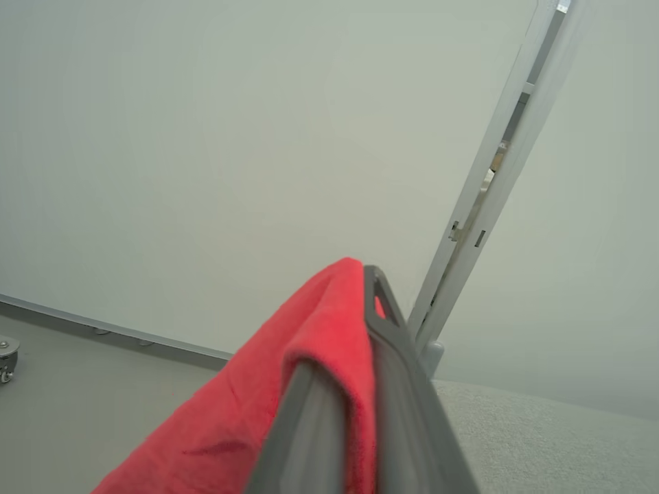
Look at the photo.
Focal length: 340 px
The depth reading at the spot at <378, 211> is 62 centimetres.
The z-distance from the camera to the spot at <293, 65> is 54 centimetres.
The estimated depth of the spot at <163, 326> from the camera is 74 centimetres.
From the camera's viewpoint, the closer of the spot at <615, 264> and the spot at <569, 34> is the spot at <569, 34>.
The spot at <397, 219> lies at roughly 63 centimetres from the camera.
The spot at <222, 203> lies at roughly 63 centimetres from the camera.
